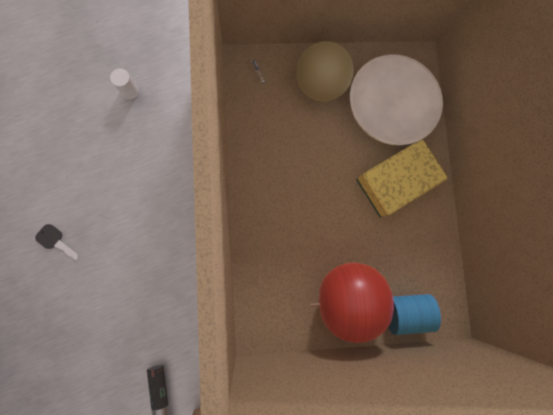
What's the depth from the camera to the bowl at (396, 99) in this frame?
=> 47.3 cm.
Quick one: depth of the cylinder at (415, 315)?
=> 40.1 cm.
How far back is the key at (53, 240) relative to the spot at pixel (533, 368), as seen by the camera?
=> 10.2 cm.
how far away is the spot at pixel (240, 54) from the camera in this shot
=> 47.1 cm.
